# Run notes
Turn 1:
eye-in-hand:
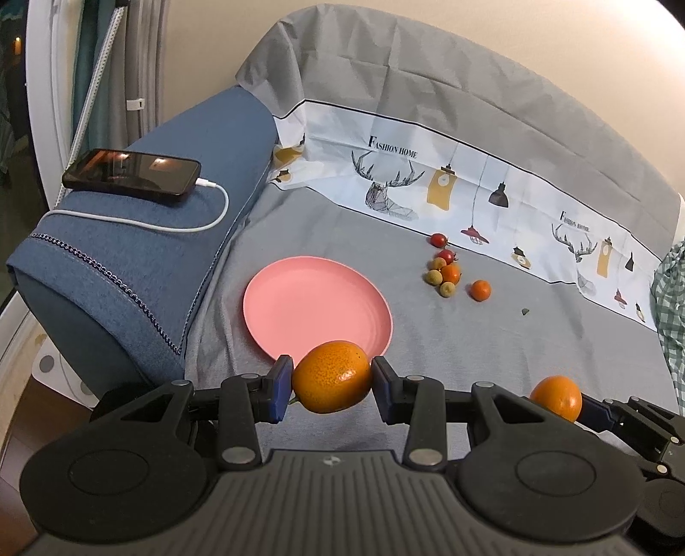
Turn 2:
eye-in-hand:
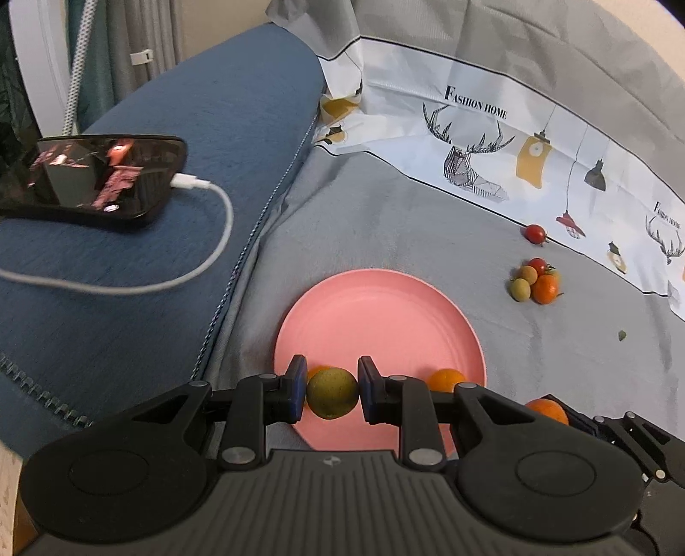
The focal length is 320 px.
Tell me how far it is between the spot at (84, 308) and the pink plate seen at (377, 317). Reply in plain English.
The distance is about 25.3 cm.
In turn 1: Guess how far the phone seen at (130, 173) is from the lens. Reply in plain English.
About 27.9 cm.
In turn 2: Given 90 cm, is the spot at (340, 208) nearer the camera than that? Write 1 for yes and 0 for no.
1
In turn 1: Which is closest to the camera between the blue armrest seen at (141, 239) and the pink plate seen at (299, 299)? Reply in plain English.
The blue armrest is nearer.
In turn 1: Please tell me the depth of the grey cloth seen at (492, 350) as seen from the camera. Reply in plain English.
It's about 47.1 cm away.
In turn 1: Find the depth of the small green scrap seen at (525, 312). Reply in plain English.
56.0 cm from the camera.
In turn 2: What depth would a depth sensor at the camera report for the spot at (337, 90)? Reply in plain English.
Somewhere near 42.2 cm.
